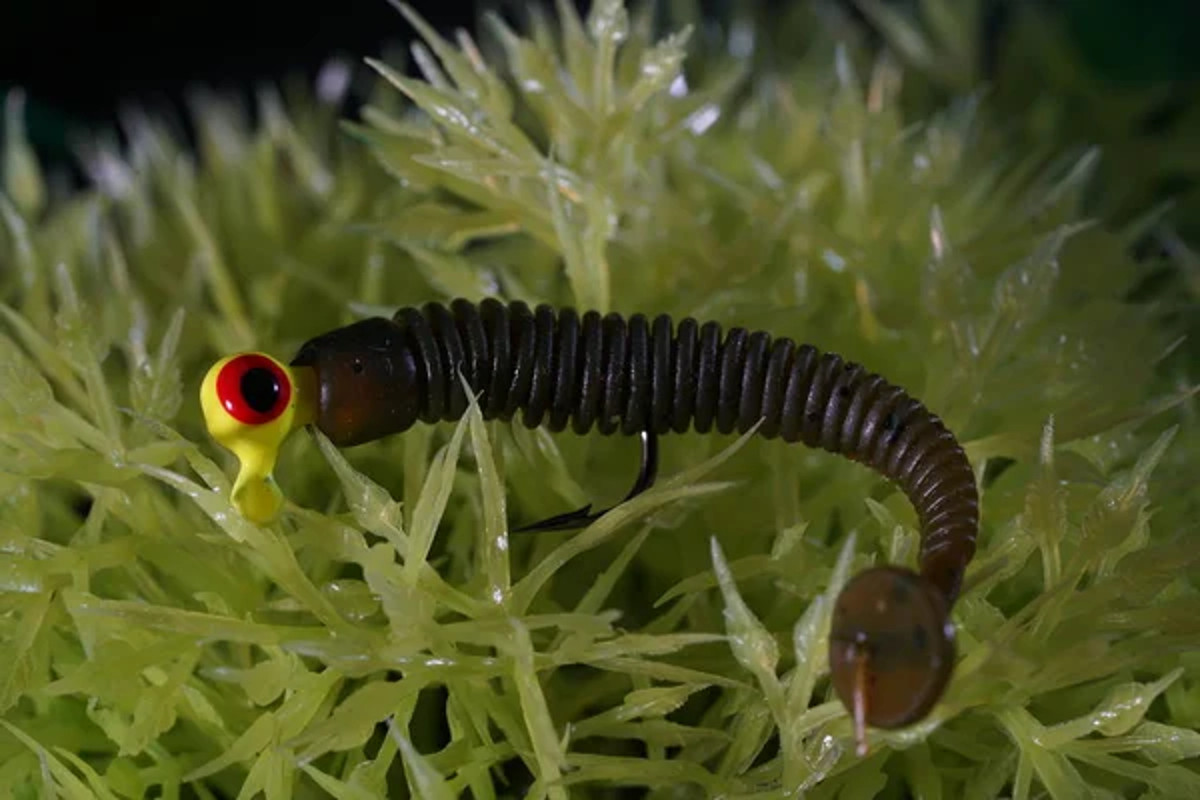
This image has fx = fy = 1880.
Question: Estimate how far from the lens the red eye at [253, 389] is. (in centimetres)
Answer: 10.0 centimetres.

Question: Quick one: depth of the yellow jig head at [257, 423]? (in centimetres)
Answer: 10.0 centimetres.

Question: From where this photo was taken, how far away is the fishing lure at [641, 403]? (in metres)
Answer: 0.109 metres.

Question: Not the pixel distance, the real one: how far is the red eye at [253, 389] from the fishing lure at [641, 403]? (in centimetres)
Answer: 2.3 centimetres.

